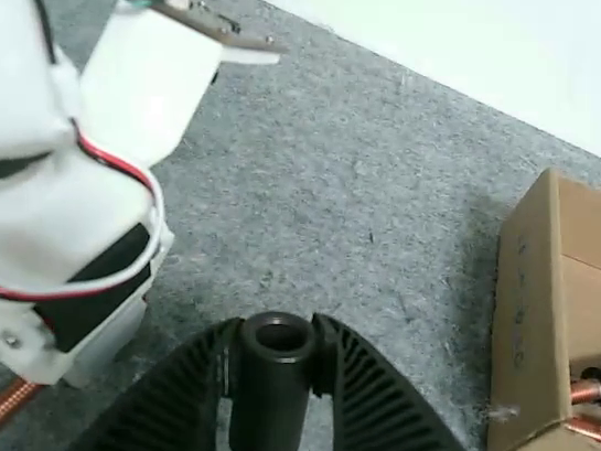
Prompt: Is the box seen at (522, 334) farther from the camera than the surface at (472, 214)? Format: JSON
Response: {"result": false}

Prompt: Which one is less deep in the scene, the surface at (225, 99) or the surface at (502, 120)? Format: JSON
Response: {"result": "surface at (225, 99)"}

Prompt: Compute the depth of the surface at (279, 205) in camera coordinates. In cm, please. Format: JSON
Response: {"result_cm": 27.3}

